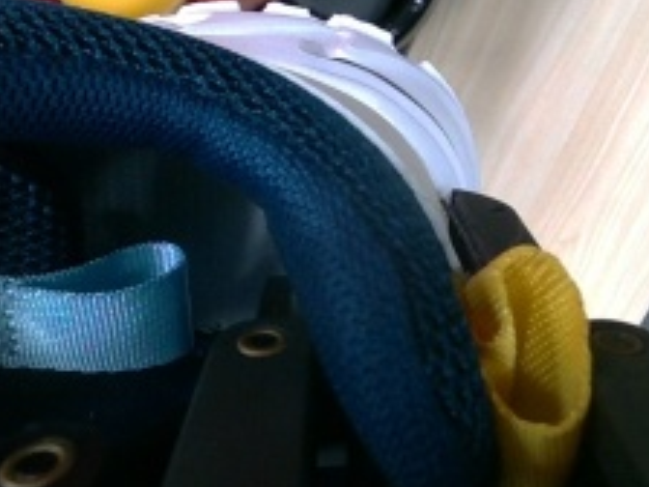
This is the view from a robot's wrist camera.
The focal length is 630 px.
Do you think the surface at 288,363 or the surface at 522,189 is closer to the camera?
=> the surface at 288,363
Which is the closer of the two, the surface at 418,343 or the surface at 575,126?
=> the surface at 418,343
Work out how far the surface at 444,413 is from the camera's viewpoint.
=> ~6.6cm
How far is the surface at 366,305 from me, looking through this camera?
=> ~6.7cm
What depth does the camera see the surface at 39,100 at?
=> ~6.6cm
